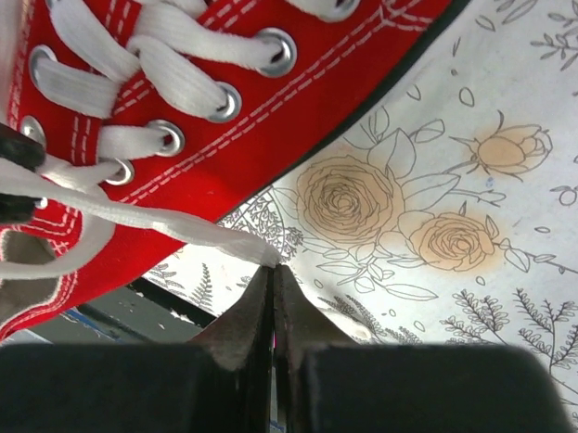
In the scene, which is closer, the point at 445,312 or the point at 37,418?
the point at 37,418

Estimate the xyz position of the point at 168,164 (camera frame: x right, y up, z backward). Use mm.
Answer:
(-29, 13, -97)

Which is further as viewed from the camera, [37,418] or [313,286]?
[313,286]

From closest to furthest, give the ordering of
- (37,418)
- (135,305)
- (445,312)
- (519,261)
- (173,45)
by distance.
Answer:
(37,418)
(173,45)
(519,261)
(445,312)
(135,305)

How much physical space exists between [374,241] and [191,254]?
0.090 metres

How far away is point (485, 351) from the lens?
0.034 metres

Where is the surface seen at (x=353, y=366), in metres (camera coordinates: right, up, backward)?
(0.005, -0.012, -0.033)

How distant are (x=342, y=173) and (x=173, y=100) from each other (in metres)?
0.076

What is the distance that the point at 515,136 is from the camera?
0.394 ft

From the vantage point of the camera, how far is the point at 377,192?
14.5cm

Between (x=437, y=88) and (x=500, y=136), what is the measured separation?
0.024 metres

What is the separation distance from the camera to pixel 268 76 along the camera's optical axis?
0.084 meters

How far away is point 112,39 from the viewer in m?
0.078

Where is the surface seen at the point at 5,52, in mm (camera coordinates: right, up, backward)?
(-59, 34, -82)

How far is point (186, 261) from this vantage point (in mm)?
201

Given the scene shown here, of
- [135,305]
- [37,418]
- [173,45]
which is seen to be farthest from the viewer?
[135,305]

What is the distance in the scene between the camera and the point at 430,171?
0.134 meters

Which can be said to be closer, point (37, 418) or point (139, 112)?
point (37, 418)

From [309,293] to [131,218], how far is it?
0.114m

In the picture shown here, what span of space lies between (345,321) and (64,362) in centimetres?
16.9

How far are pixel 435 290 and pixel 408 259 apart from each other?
0.019 metres

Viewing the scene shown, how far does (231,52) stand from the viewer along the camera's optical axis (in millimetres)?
79

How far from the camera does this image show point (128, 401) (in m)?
0.031
